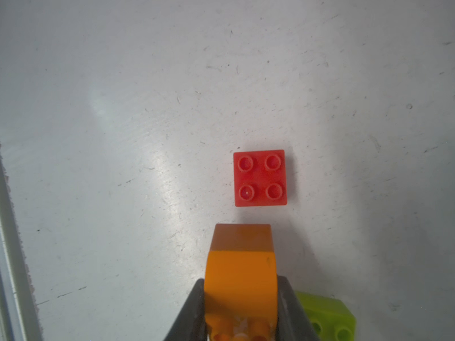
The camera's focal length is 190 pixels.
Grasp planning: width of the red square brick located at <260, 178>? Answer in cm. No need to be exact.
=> Something like 3 cm.
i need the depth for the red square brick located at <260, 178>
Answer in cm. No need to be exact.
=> Roughly 11 cm from the viewpoint.
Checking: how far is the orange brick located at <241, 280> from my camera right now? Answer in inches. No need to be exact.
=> The camera is 3 in from the orange brick located at <241, 280>.
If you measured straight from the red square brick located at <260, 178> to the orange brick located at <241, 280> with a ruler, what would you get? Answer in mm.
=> Straight line: 55 mm.
